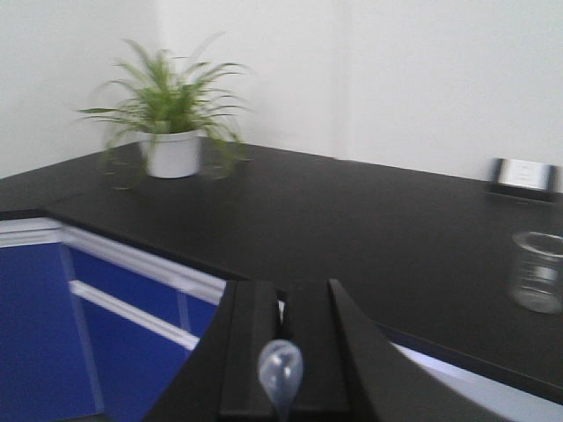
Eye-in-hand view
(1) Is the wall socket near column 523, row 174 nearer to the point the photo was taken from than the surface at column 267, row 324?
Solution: No.
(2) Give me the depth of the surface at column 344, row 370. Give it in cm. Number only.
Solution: 8.2
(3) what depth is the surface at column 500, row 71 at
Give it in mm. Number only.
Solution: 1045
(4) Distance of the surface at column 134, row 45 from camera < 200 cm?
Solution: Yes.
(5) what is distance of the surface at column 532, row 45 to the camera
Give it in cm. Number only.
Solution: 99.4
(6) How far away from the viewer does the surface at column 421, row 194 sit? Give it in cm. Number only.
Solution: 104.7
